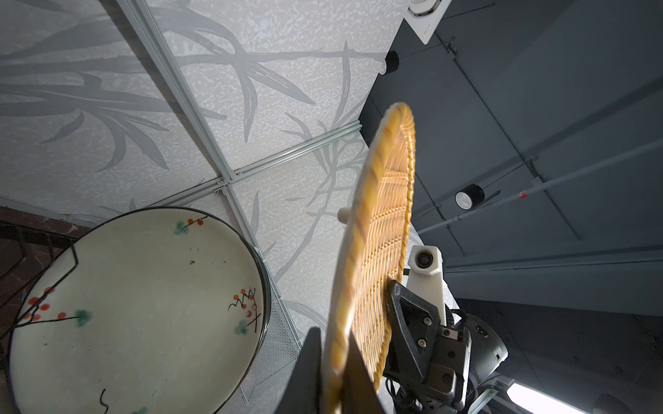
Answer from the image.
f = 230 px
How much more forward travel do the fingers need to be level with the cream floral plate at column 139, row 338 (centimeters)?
8.7

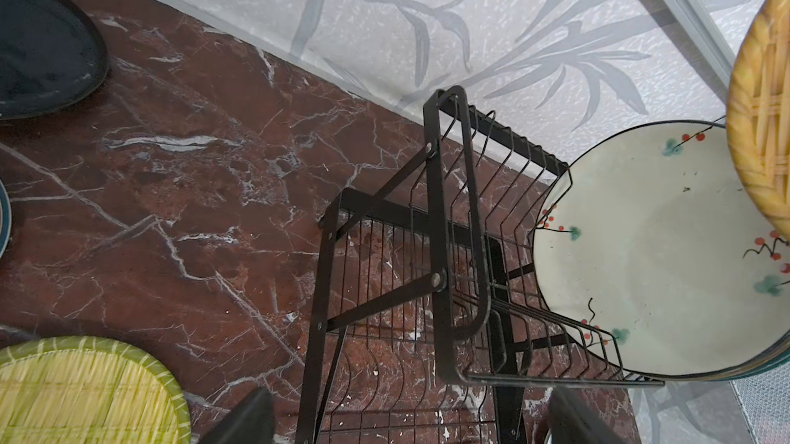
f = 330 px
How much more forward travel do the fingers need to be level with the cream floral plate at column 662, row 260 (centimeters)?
17.7

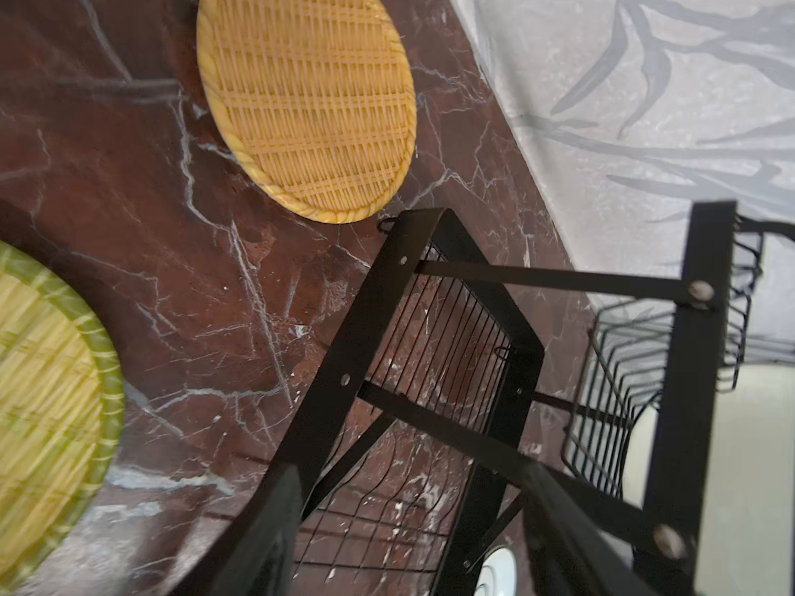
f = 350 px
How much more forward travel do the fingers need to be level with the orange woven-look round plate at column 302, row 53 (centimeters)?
23.9

